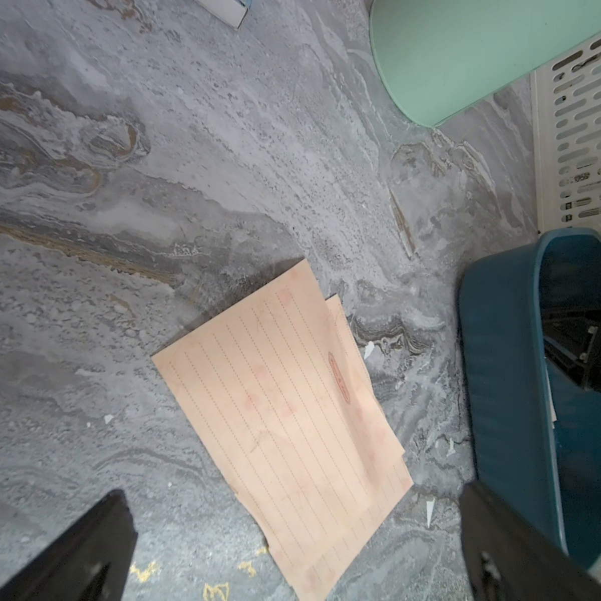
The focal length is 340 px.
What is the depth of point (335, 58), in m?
0.228
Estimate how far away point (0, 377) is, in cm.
13.0
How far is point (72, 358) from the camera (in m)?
0.142
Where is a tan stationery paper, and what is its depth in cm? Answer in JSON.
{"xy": [266, 374], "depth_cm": 18.7}
